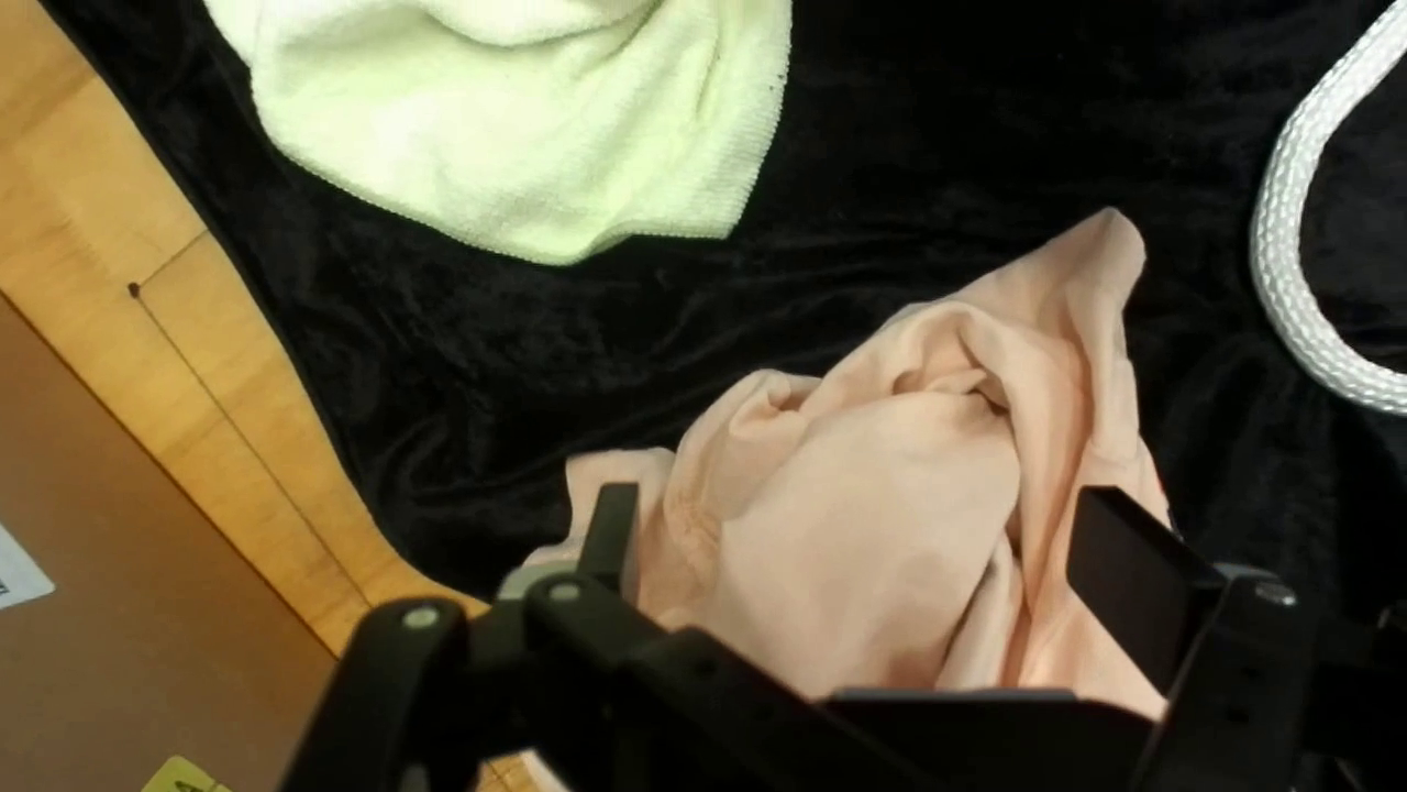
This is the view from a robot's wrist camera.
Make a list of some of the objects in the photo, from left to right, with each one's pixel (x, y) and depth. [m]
brown cardboard box: [155, 640]; 0.250 m
light yellow towel: [540, 131]; 0.288 m
peach cloth: [900, 515]; 0.225 m
black velvet cloth: [915, 153]; 0.285 m
white rope: [1281, 284]; 0.265 m

